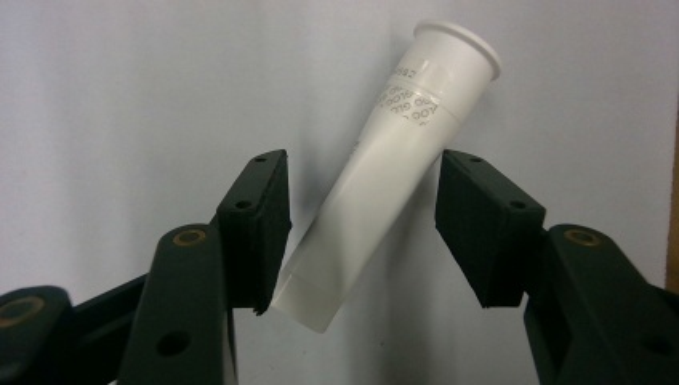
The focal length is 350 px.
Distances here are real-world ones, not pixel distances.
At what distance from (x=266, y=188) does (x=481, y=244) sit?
1.94 inches

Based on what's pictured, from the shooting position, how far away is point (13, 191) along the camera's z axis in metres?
0.12

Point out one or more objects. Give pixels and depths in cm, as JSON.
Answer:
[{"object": "little white tube", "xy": [389, 161], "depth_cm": 9.2}]

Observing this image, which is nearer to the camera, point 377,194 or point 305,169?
point 377,194

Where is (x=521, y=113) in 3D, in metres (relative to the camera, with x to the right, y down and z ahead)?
(0.059, -0.026, 0.112)

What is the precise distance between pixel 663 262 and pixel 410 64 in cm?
10.9

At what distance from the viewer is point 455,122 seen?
0.09m

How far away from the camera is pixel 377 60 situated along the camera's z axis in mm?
111

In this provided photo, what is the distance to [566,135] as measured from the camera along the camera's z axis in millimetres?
112

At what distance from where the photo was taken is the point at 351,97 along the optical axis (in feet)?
0.37

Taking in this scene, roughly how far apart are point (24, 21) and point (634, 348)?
0.17 m

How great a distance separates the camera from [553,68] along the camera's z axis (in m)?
0.11

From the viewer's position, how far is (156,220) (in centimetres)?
11.8

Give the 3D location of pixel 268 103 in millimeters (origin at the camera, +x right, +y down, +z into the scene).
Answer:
(-23, -29, 113)

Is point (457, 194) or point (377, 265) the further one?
point (377, 265)

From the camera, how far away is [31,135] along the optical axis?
11.5 cm

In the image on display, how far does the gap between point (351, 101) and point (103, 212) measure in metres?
0.09

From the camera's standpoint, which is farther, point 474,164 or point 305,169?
point 305,169
